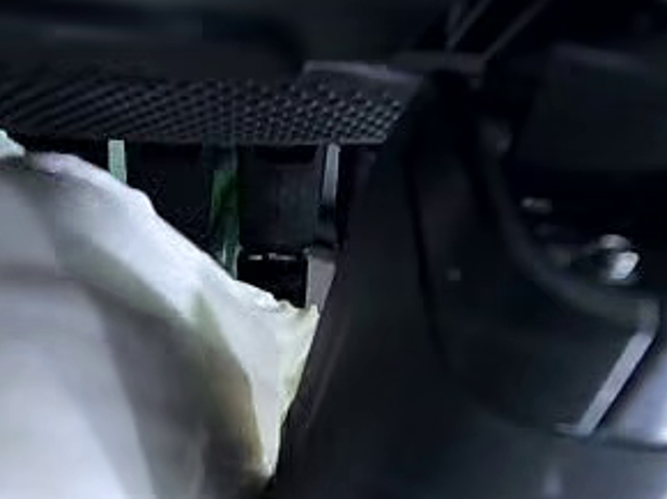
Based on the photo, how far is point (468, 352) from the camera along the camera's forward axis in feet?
0.169

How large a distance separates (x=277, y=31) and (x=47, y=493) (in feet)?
0.161

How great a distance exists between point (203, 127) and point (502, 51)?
1.34 inches

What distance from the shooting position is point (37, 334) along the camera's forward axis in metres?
0.072

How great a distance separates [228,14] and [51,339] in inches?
1.54

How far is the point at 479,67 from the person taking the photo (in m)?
0.061

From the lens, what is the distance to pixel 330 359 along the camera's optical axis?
2.47 inches

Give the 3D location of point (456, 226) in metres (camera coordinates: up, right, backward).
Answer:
(0.001, 0.009, -0.053)

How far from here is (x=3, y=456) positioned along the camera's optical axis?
0.215 ft

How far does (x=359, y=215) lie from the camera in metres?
0.060

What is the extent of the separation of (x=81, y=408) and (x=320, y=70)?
1.64 inches

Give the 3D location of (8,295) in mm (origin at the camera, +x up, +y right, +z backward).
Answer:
(-5, -36, -73)

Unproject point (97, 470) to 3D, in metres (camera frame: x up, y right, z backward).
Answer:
(-0.023, -0.024, -0.068)

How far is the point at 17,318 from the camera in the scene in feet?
0.236

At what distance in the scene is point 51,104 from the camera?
0.245 feet

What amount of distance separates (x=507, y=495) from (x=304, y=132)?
1.75 inches

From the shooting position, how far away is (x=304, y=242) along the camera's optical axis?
0.141 meters

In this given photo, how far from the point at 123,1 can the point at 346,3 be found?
0.016 meters
